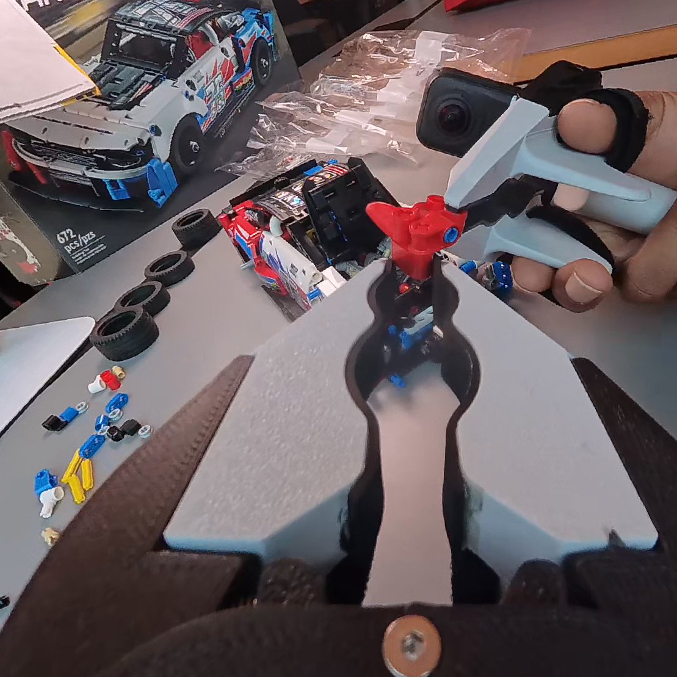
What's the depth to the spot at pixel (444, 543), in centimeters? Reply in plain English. It's about 20.4 centimetres away.
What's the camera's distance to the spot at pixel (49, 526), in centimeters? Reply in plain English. Looks like 30.3 centimetres.
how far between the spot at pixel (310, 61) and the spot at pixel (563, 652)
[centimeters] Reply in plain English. I'd say 113.6 centimetres.
